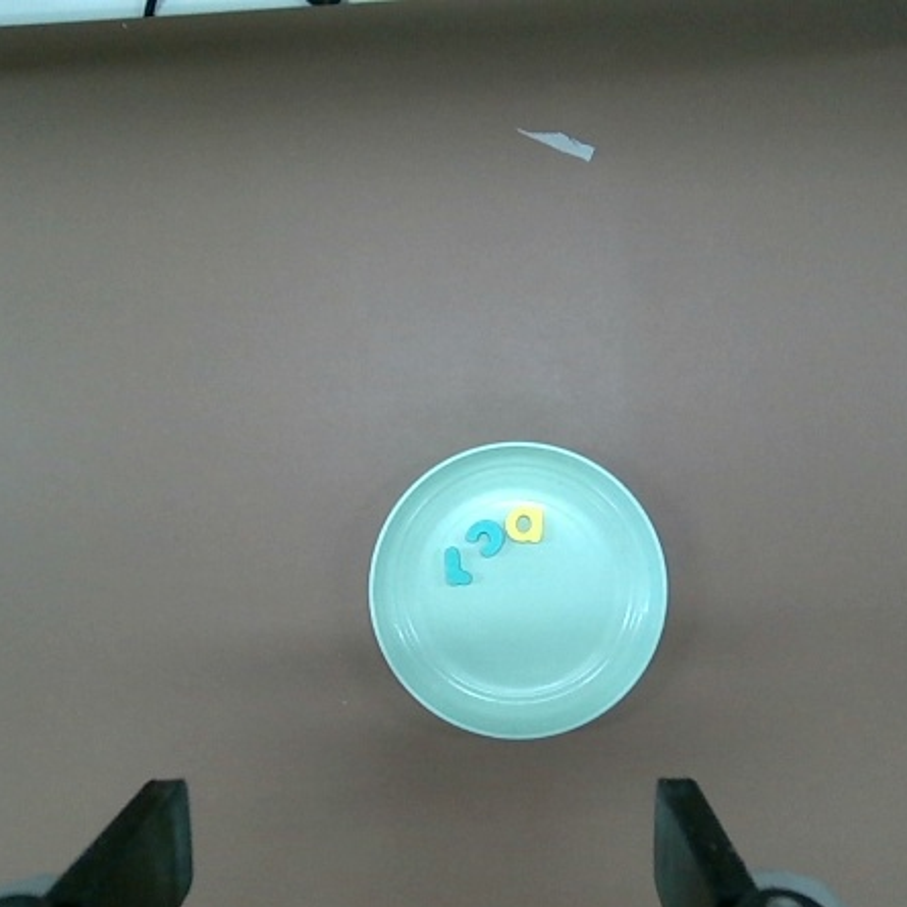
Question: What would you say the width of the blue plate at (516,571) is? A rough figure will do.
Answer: The blue plate at (516,571): about 8 in.

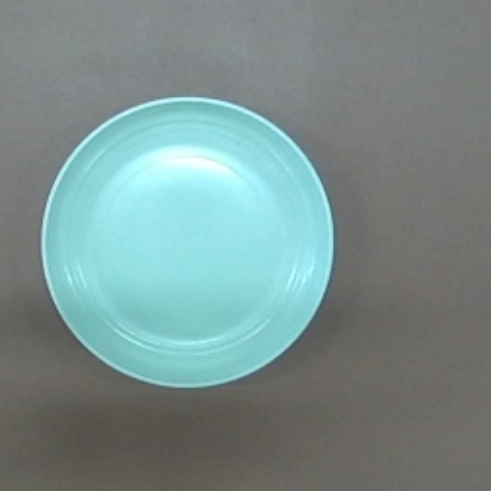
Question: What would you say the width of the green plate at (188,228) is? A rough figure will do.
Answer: The green plate at (188,228): about 8 in.

